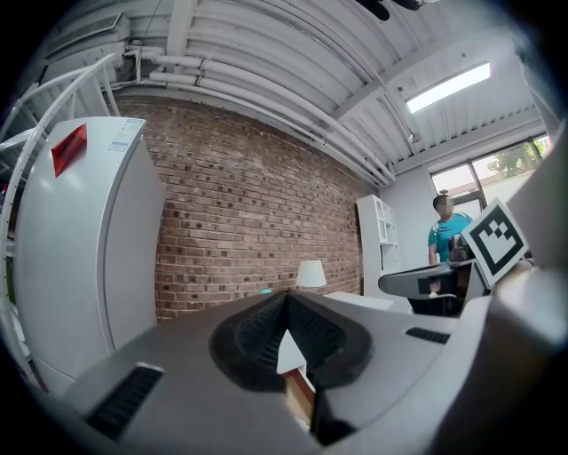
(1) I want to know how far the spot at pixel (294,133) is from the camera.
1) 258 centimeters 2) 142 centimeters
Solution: 2
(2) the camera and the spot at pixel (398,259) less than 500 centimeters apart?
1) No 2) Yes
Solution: 2
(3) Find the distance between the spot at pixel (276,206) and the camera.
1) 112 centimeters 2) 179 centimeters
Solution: 1
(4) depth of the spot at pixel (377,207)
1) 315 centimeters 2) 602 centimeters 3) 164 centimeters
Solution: 3
